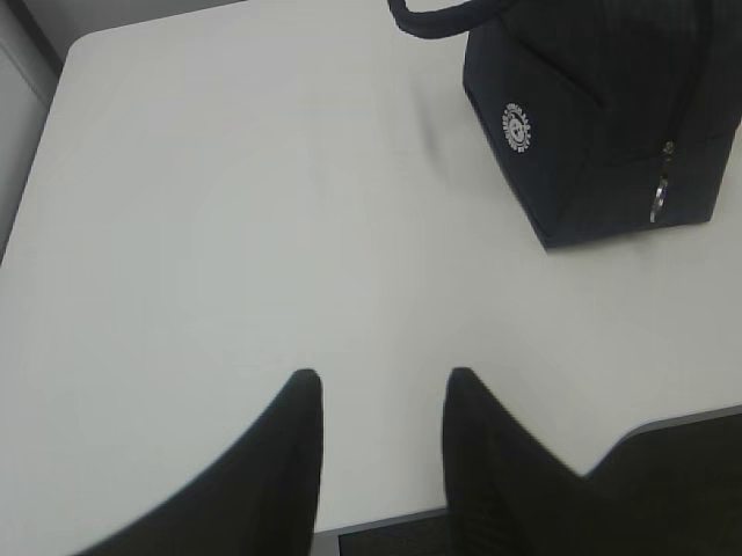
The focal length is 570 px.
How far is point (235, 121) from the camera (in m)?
0.553
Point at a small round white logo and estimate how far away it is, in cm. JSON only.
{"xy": [516, 126], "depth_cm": 39.9}
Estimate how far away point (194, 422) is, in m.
0.365
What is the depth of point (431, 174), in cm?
48.0
